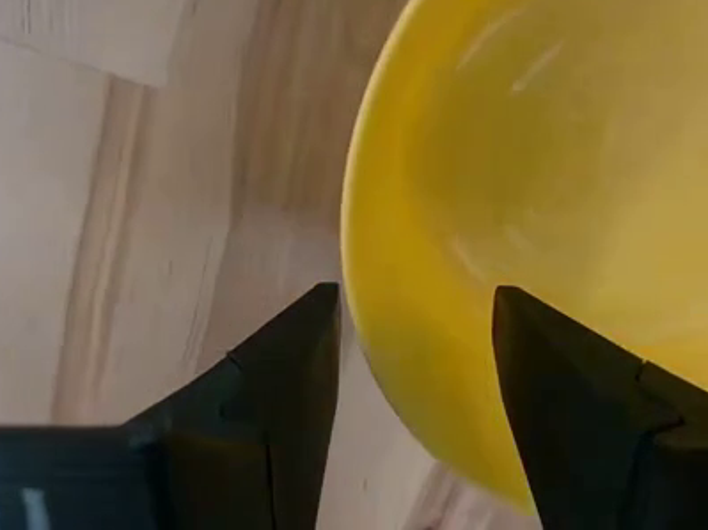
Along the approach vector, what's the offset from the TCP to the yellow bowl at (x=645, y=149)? Measured along the approach axis, the fingertips are short of the yellow bowl at (x=645, y=149) by 0.7 inches.
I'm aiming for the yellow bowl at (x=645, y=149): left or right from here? The yellow bowl at (x=645, y=149) lies to the gripper's right.
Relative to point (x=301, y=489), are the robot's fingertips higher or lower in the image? In the image, the robot's fingertips appear higher than point (x=301, y=489).
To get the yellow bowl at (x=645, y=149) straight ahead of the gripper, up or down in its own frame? To aim directly at the yellow bowl at (x=645, y=149), the end effector must shift, in its own frame, up.
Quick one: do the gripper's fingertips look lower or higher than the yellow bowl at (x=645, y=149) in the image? In the image, the gripper's fingertips appear lower than the yellow bowl at (x=645, y=149).
